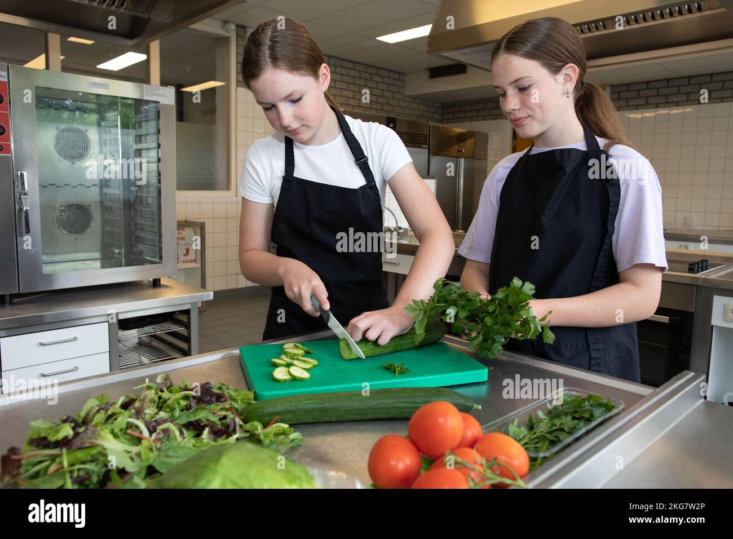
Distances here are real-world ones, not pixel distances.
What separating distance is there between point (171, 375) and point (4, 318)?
1567 millimetres

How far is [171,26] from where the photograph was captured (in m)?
2.63

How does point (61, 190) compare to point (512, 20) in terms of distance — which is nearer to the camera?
point (512, 20)

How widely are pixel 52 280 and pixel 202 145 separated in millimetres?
5218

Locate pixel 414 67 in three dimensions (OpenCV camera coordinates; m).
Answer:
(0.87, -3.68, 10.06)

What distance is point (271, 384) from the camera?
139 centimetres

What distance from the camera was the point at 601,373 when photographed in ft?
5.33

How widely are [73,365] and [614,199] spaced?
8.75 ft

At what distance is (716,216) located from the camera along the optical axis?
8219 mm

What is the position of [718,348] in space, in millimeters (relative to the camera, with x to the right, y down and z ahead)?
(1953, 440, 3059)

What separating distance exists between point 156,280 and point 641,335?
298cm

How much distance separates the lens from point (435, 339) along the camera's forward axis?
1.73 meters

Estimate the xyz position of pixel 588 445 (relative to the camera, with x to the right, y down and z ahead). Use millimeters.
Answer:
(407, 322, 1010)

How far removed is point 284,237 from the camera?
211 centimetres

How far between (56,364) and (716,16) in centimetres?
346

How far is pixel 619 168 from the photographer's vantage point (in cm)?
178

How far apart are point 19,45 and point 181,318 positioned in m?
4.70

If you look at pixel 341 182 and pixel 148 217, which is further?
pixel 148 217

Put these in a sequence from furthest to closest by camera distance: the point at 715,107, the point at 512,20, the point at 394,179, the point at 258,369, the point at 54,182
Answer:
the point at 715,107 → the point at 54,182 → the point at 512,20 → the point at 394,179 → the point at 258,369

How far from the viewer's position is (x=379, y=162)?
6.86 feet

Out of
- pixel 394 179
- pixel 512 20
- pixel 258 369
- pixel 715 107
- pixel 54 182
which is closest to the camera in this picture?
pixel 258 369

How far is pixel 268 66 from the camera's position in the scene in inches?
68.1
